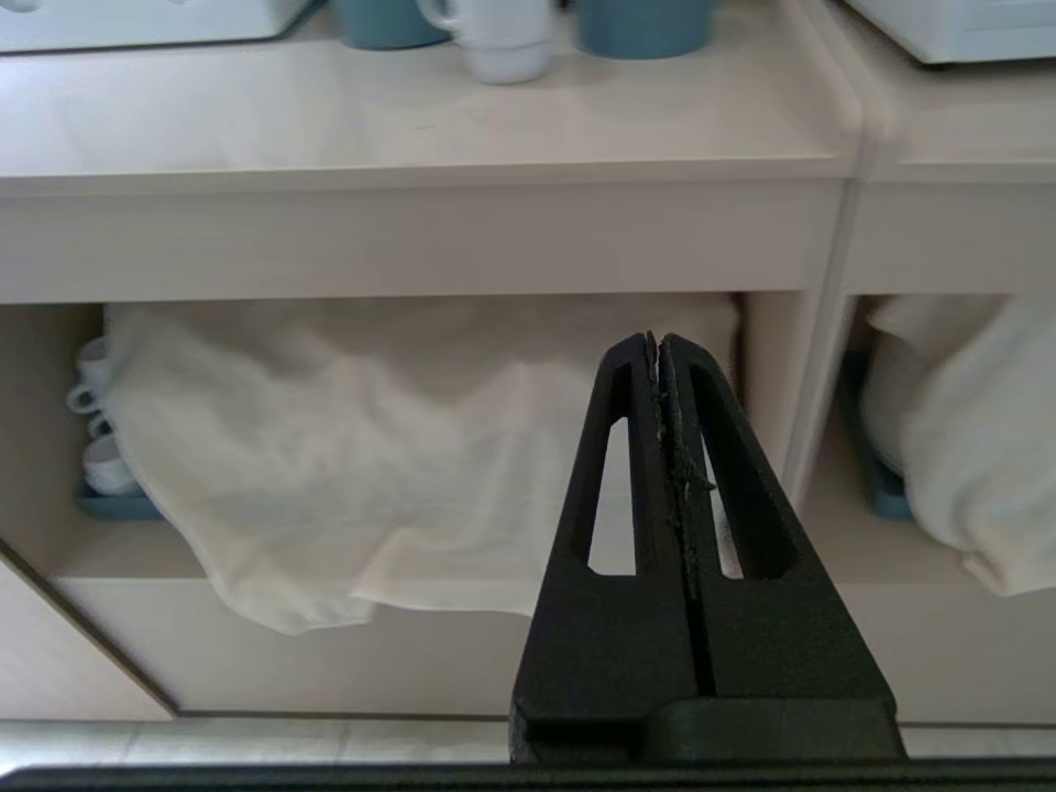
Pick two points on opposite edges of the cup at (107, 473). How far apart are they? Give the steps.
Actual span: about 7.1 cm
Edge pixels: (92, 442), (118, 495)
Span in pixels = sqrt((118 - 92)^2 + (495 - 442)^2) = 59 px
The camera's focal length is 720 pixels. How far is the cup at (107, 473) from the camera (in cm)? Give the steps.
Depth = focal length * actual span / span in pixels = 720 * 7.1 / 59 = 86.6 cm
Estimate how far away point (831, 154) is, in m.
0.435
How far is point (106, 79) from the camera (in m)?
0.585
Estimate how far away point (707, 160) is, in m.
0.440
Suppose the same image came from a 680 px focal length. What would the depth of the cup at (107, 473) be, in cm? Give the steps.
Depth = focal length * actual span / span in pixels = 680 * 7.1 / 59 = 81.8 cm
